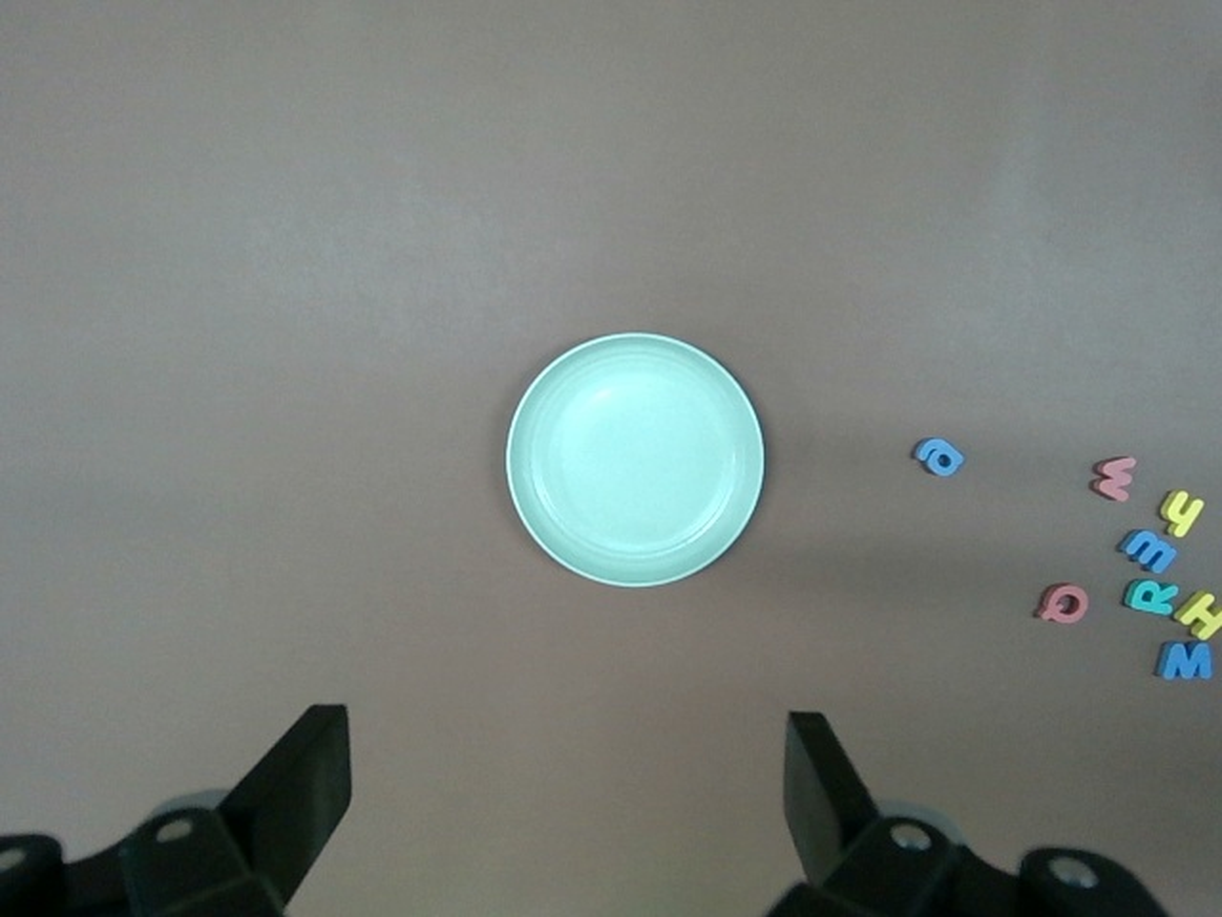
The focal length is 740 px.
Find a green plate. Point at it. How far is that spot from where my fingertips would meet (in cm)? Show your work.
Where the fingertips would meet: at (570, 746), depth ≈ 16.4 cm
Green plate: at (634, 461), depth ≈ 59.8 cm
Ahead = object depth - fingertip depth = 59.8 - 16.4 = 43.4 cm
Right of the fingertips ≈ 2.5 cm
Down from the fingertips ≈ -6.6 cm
Straight-line distance = √(ahead² + right² + down²) = √(43.4² + 2.5² + (-6.6)²) = 44.0 cm
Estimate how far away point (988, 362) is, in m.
0.58
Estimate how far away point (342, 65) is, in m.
0.56
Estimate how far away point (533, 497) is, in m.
0.60
